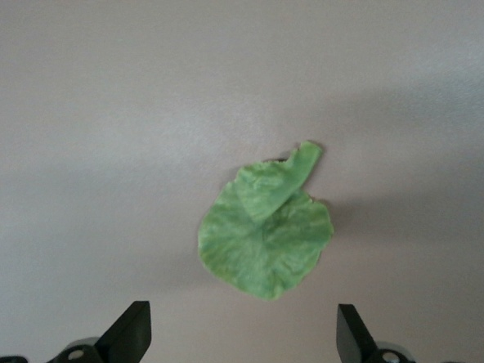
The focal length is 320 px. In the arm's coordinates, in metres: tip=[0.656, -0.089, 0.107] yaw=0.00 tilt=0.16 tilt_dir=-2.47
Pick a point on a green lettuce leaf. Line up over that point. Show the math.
Green lettuce leaf: at (264, 233)
Going straight down, the gripper lands at: (267, 248)
Error right in the image ≈ -0.003 m
Error up in the image ≈ 0.014 m
Image right, in the arm's axes = (cos(yaw), sin(yaw)) = (cos(0.00), sin(0.00)) = (1.000, 0.000)
Image up, in the arm's axes = (-sin(yaw), cos(yaw)) = (0.000, 1.000)
Move = error right × image right + error up × image up = -0.003 × (1.000, 0.000) + 0.014 × (0.000, 1.000) = (-0.003, 0.014) m
Target = tip + move = (0.656, -0.089) + (-0.003, 0.014) = (0.653, -0.075) m
Distance to move = √((-0.003)² + 0.014²) = 0.014 m
Lined up before moving (within 0.02 m)? 0.014 < 0.02, so yes
